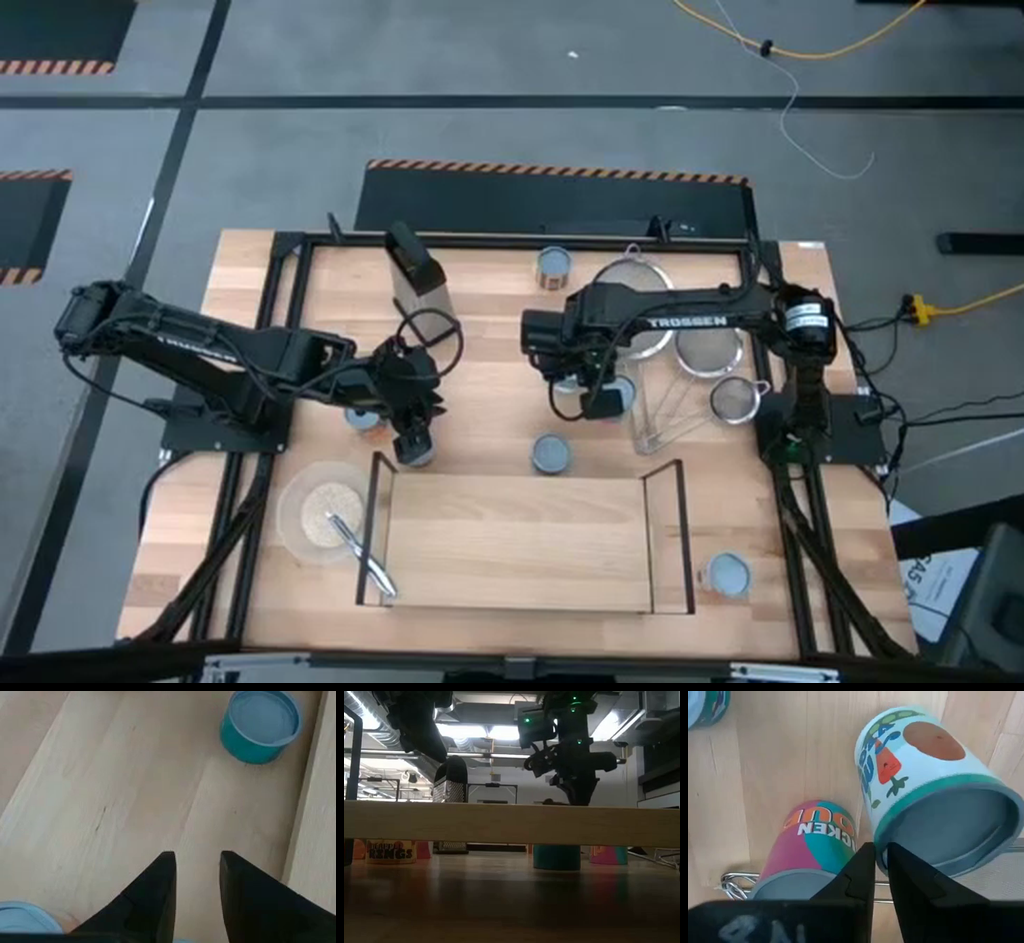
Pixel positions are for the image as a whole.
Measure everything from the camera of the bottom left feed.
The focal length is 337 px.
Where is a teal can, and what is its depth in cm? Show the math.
Position in the image: (260, 719)
Edges: (228, 751), (287, 693)
Size in the image = sqrt((287 - 228)**2 + (751 - 693)**2) = 83 px
Real size ~ 7.3 cm
Distance from the camera = focal length * real size / size in the image = 337 * 7.3 / 83 = 29.6 cm
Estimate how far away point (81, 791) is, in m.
0.279
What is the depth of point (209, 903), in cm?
26.0
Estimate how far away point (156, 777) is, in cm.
29.1
